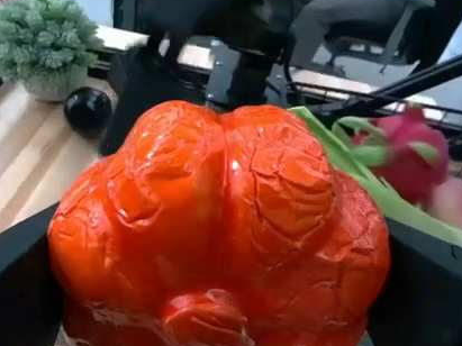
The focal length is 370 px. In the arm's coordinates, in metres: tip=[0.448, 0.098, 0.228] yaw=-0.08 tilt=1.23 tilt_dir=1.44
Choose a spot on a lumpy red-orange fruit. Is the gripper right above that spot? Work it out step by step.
Lumpy red-orange fruit: at (225, 217)
Spot straight below the gripper: (214, 215)
Gap right in the picture ≈ -0.006 m (measured parallel to the ground, though from here the point appears right of the landing spot)
Gap up in the picture ≈ -0.027 m
Picture right, in the arm's axes = (cos(yaw), sin(yaw)) = (cos(-0.08), sin(-0.08)) = (0.997, -0.080)
Picture up, in the arm's axes = (-sin(yaw), cos(yaw)) = (0.080, 0.997)
Move = gap right × picture right + gap up × picture up = -0.006 × (0.997, -0.080) + (-0.027) × (0.080, 0.997) = (-0.008, -0.026) m
Target = tip + move = (0.448, 0.098) + (-0.008, -0.026) = (0.440, 0.072) m
Distance to move = √((-0.008)² + (-0.026)²) = 0.027 m
Lined up (within 0.02 m)? 0.027 ≥ 0.02, so no
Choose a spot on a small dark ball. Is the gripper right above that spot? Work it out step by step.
Small dark ball: at (89, 110)
Spot straight below the gripper: (214, 215)
Gap right in the picture ≈ -0.104 m
Gap up in the picture ≈ 0.308 m
Picture right, in the arm's axes = (cos(yaw), sin(yaw)) = (cos(-0.08), sin(-0.08)) = (0.997, -0.080)
Picture up, in the arm's axes = (-sin(yaw), cos(yaw)) = (0.080, 0.997)
Move = gap right × picture right + gap up × picture up = -0.104 × (0.997, -0.080) + 0.308 × (0.080, 0.997) = (-0.079, 0.315) m
Target = tip + move = (0.448, 0.098) + (-0.079, 0.315) = (0.369, 0.413) m
Distance to move = √((-0.079)² + 0.315²) = 0.325 m
Lined up (within 0.02 m)? 0.325 ≥ 0.02, so no
